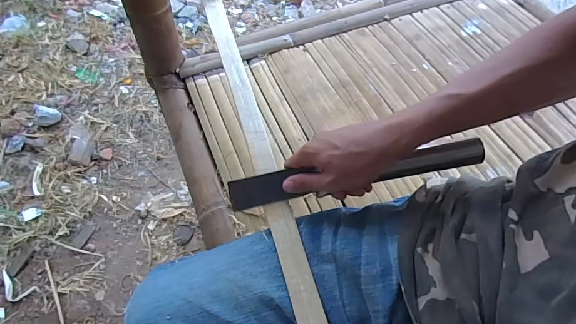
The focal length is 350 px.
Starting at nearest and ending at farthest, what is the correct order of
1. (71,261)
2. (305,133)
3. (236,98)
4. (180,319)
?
(180,319) → (236,98) → (305,133) → (71,261)

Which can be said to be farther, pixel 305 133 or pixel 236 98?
pixel 305 133

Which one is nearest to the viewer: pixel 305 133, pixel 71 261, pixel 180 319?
pixel 180 319

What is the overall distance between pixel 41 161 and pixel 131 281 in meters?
0.59

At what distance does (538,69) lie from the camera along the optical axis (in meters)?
0.31

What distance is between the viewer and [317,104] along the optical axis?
59.5 centimetres

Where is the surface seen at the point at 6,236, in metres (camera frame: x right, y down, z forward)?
(-0.919, 0.244, 1.157)

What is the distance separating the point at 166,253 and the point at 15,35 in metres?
1.29

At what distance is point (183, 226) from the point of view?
1170mm

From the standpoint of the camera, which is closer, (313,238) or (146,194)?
(313,238)

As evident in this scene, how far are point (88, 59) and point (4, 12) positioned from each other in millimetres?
532

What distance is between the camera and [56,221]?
117.6cm

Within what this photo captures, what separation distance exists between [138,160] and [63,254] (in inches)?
15.19

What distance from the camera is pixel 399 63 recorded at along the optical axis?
0.65 m

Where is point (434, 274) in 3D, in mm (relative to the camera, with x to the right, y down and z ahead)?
(127, 98, 307)

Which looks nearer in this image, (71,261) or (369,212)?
(369,212)

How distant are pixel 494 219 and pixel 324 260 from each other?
0.16m

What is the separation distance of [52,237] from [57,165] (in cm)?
27.2

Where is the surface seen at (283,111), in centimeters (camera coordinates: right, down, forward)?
(-0.7, -8.3, 58.6)

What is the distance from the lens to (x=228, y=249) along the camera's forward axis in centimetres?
38.8

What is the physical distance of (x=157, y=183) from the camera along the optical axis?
1264 mm

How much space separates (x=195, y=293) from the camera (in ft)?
1.19

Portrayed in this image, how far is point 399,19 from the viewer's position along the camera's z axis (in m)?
0.71
